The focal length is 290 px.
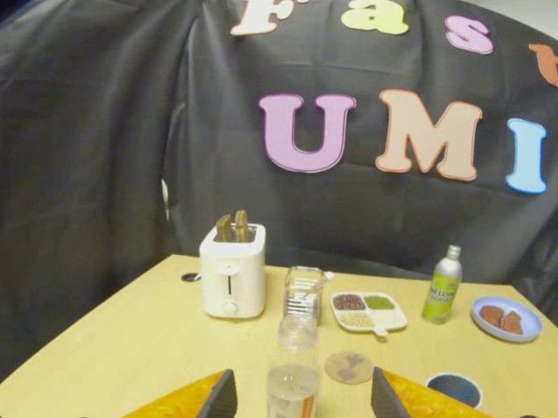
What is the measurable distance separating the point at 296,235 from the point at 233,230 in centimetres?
36.1

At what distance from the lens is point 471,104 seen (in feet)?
2.497

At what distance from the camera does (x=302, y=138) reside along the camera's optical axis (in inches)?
34.92

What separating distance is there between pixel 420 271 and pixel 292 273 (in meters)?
0.529

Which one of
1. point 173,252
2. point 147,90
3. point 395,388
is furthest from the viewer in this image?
point 173,252

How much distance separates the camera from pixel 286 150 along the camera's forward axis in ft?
2.959

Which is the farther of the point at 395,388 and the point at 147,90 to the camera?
the point at 147,90

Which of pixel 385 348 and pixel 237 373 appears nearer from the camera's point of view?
pixel 237 373

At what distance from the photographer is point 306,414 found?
235mm

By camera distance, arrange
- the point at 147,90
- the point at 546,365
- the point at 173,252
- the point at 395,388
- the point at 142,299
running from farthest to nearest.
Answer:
the point at 173,252 > the point at 147,90 > the point at 142,299 > the point at 546,365 > the point at 395,388

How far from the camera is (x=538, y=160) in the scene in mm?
713

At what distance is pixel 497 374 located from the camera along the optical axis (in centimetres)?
30.8

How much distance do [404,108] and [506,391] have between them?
89.3 centimetres

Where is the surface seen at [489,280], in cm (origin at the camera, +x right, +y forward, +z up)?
(73.1, 78.4, -25.6)

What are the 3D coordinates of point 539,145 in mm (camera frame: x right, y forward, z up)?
(904, 704, 333)

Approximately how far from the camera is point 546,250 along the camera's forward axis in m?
0.713

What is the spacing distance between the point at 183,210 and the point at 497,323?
1009mm

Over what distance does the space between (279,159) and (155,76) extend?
54.1 cm

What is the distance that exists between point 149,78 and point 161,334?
83.7 cm

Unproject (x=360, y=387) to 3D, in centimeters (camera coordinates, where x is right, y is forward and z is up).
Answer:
(11.5, 33.3, -29.6)

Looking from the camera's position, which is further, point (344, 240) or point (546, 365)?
point (344, 240)

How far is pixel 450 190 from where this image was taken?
813 millimetres

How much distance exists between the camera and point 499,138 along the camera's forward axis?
0.752 meters
